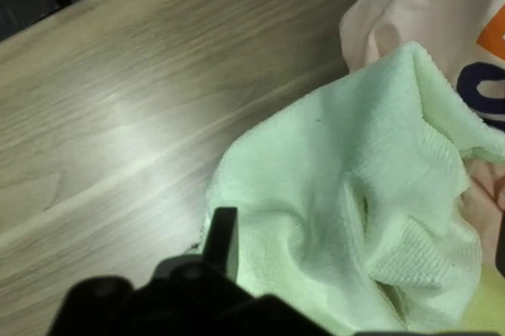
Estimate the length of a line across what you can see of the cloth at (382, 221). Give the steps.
Actual size ≈ 13.7 cm
Endpoints: (278, 112), (464, 307)
Apparent size = sqrt((464 - 278)^2 + (307 - 112)^2) = 269 px
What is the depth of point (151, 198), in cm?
30.7
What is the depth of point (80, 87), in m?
0.306
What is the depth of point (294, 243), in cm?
26.2
